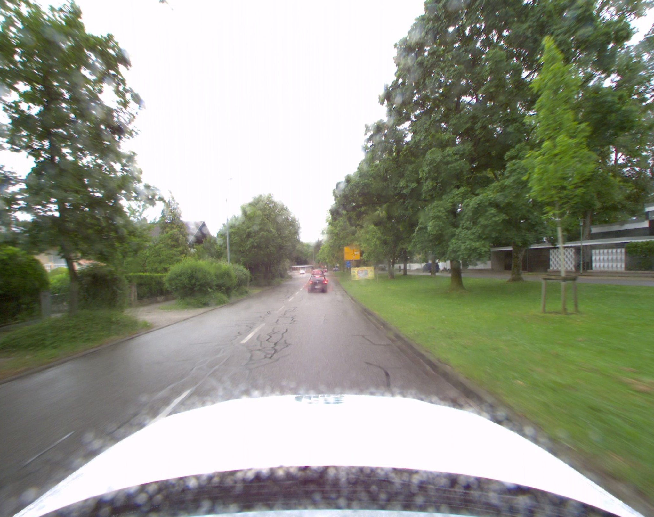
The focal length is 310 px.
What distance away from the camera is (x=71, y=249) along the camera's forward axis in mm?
9001

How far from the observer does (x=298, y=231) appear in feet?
138

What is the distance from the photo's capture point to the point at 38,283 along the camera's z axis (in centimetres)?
1088

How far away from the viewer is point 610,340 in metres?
5.71

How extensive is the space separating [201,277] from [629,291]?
20.2 m

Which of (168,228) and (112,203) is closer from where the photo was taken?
(112,203)

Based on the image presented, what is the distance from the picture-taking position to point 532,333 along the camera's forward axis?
6651 millimetres

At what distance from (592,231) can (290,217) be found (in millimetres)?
35122

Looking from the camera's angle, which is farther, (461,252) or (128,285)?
(461,252)

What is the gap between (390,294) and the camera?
18240 millimetres

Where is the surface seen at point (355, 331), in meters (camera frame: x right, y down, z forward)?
(0.76, 1.97, 8.43)

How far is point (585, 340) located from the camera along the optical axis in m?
5.81

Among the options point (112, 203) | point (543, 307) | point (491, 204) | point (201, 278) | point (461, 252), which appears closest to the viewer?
point (112, 203)

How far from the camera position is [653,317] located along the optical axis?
7604mm

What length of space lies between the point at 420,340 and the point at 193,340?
5.57m

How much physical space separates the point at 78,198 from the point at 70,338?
11.8ft

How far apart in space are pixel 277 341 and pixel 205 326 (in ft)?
13.7

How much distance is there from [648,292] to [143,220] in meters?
19.7

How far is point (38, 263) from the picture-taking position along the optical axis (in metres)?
11.0

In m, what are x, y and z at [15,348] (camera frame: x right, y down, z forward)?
(-7.44, 2.13, 6.99)

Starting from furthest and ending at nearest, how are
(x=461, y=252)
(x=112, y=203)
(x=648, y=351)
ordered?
(x=461, y=252)
(x=112, y=203)
(x=648, y=351)

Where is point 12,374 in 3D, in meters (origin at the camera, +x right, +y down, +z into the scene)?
(-5.69, 2.06, 5.28)

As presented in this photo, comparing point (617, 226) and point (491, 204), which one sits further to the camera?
point (617, 226)
